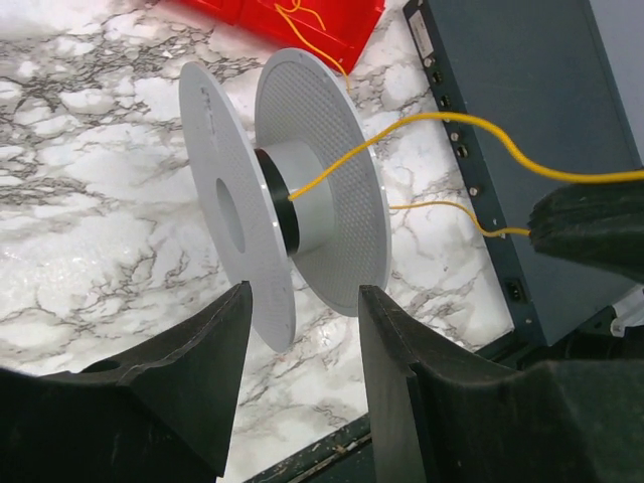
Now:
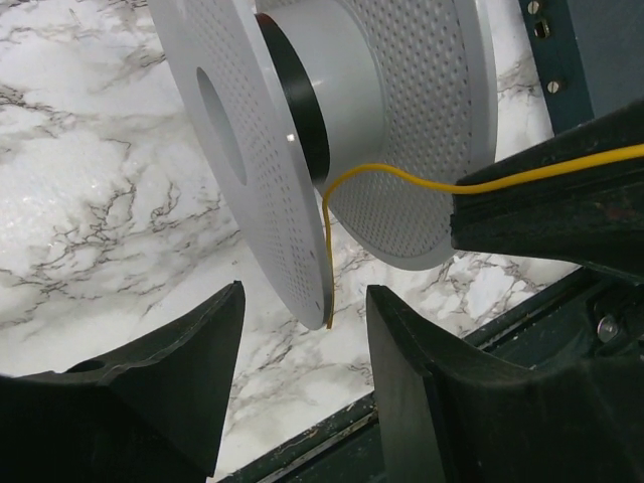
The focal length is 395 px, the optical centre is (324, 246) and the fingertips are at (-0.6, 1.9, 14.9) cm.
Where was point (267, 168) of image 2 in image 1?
[261, 241]
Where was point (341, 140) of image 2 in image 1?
[307, 229]
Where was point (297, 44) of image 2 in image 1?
[281, 168]
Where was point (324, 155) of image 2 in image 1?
[296, 238]
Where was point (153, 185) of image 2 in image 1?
[169, 253]
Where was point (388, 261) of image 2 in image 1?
[347, 313]
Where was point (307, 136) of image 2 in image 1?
[285, 225]
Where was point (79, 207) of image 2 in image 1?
[113, 267]
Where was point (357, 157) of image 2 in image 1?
[317, 242]
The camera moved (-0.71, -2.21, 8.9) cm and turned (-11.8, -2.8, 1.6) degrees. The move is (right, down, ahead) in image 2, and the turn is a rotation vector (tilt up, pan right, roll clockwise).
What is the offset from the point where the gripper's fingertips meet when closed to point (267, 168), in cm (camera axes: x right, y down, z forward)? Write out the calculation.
Match in image 1: (261, 241)
Lens distortion: small
Without the rotation = (261, 241) rotated by (11.8, 2.8, -1.6) degrees = (278, 160)
Disparity in x = 278 - 267 = 11 px
Pixels from centre = 278 - 324 = -46 px
Depth = (focal length * move right - pixels from centre * move ahead) / disparity = (395 * (-0.71) - (-46) * 8.9) / 11 = (-280.45 - (-409.4)) / 11 = 128.95 / 11 = 11.7 cm
Right of the camera = (x - centre x) * depth / focal length = (267 - 324) * 11.7 / 395 = -1.7 cm
Down from the camera = (y - centre y) * depth / focal length = (168 - 246) * 11.7 / 395 = -2.3 cm
Offset = (right, down, depth) - fingertips = (-1.7, -2.3, 11.7) - (-0.6, 1.9, 14.9) = (-1.1, -4.2, -3.2) cm
If I closed now, would that point be between the fingertips? no
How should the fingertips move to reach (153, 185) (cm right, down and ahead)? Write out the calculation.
Match in image 1: (169, 253)
Lens distortion: small
Without the rotation = (169, 253) rotated by (11.8, 2.8, -1.6) degrees = (188, 175)
Disparity in x = 188 - 153 = 35 px
Pixels from centre = 188 - 324 = -136 px
Depth = (focal length * move right - pixels from centre * move ahead) / disparity = (395 * (-0.71) - (-136) * 8.9) / 35 = (-280.45 - (-1210.4)) / 35 = 929.95 / 35 = 26.6 cm
Right of the camera = (x - centre x) * depth / focal length = (153 - 324) * 26.6 / 395 = -11.5 cm
Down from the camera = (y - centre y) * depth / focal length = (185 - 246) * 26.6 / 395 = -4.1 cm
Offset = (right, down, depth) - fingertips = (-11.5, -4.1, 26.6) - (-0.6, 1.9, 14.9) = (-10.9, -6.0, 11.7) cm
If I closed now, would that point be between the fingertips? no
